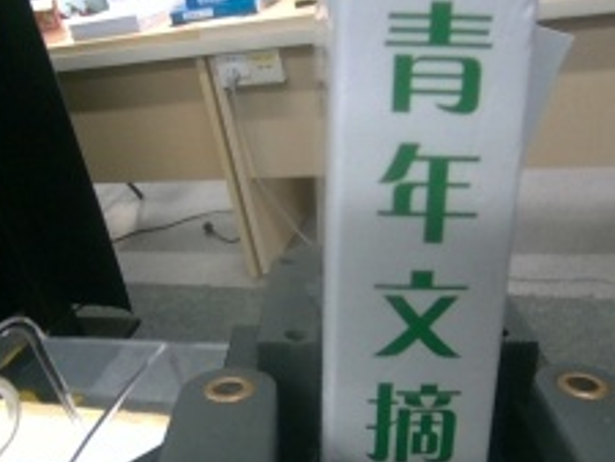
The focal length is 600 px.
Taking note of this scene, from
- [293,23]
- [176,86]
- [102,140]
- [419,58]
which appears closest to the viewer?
[419,58]

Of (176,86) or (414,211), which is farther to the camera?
(176,86)

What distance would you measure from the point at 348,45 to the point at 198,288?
5.811ft

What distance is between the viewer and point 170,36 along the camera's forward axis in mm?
1492

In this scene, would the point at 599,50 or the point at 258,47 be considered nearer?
the point at 599,50

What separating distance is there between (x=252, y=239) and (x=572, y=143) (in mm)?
886

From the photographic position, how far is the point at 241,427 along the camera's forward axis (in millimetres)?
67

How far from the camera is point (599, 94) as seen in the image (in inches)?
51.12

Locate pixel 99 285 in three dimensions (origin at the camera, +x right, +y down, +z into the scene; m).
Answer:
(-0.512, 0.136, 1.471)

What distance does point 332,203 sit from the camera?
0.064m

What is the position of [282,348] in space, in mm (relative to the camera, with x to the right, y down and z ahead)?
(-3, 16, 81)

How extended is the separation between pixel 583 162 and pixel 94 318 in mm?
1316

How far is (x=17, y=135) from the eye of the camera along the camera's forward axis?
1.287 meters

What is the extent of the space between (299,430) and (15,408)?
0.895ft

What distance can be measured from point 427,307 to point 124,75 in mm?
1658

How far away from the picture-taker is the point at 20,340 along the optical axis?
1.018 ft

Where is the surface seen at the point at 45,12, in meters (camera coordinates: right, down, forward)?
(-0.777, -0.647, 1.793)

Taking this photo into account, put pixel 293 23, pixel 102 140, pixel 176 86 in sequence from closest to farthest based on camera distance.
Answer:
pixel 293 23 < pixel 176 86 < pixel 102 140

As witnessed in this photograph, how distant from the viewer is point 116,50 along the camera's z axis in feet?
5.092

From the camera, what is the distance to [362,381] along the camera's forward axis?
68 mm

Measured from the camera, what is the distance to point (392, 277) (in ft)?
0.213

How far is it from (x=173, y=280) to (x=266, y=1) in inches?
33.94
